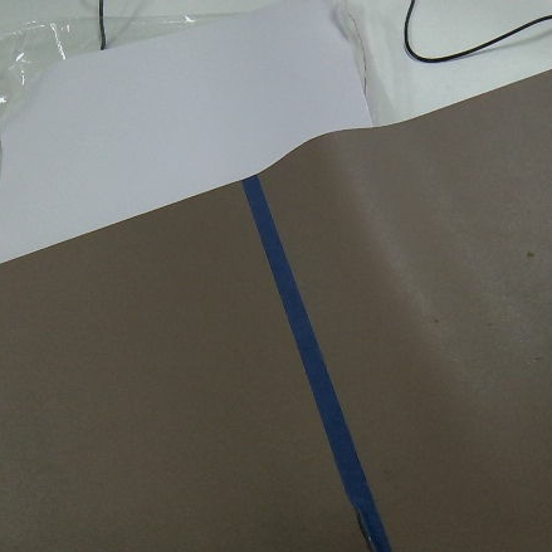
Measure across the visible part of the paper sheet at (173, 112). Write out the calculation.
Physical span ~ 32.9 cm
Edge pixels: (3, 172), (351, 50)
Span in the image = sqrt((351 - 3)**2 + (172 - 50)**2) = 369 px
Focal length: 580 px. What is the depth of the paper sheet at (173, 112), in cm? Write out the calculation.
Distance from the camera = focal length * physical span / span in the image = 580 * 32.9 / 369 = 51.7 cm
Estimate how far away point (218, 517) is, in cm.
25.2
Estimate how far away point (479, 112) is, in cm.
34.9
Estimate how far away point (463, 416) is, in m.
0.259
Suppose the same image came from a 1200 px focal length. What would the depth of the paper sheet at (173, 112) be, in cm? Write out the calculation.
Distance from the camera = focal length * physical span / span in the image = 1200 * 32.9 / 369 = 107.0 cm
